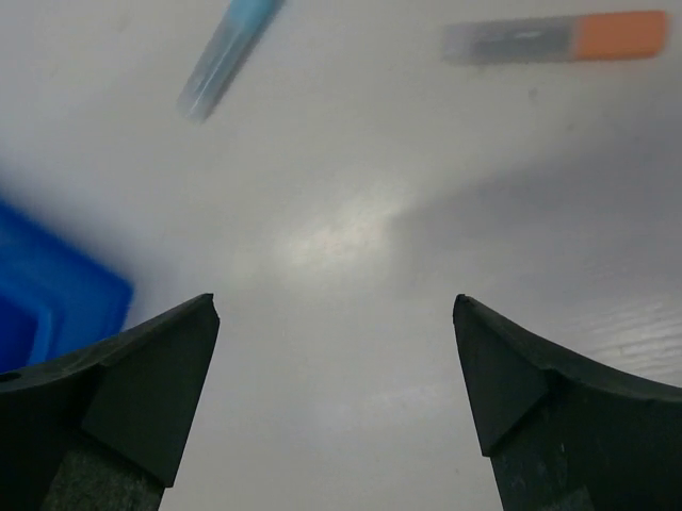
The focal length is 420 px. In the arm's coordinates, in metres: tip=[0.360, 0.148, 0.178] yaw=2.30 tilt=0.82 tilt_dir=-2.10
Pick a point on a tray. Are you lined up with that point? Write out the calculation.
Tray: pixel (48, 293)
Going straight down, the gripper lands at: (412, 258)
Error right in the image ≈ -0.235 m
Error up in the image ≈ -0.023 m
Image right, in the arm's axes = (cos(yaw), sin(yaw)) = (cos(2.30), sin(2.30)) = (-0.666, 0.746)
Image up, in the arm's axes = (-sin(yaw), cos(yaw)) = (-0.746, -0.666)
Move = error right * image right + error up * image up = -0.235 * (-0.666, 0.746) + (-0.023) * (-0.746, -0.666) = (0.174, -0.160) m
Target = tip + move = (0.360, 0.148) + (0.174, -0.160) = (0.534, -0.012) m
Length of the move = sqrt(0.174^2 + (-0.160)^2) = 0.236 m
Lined up (within 0.02 m)? 0.236 >= 0.02, so no
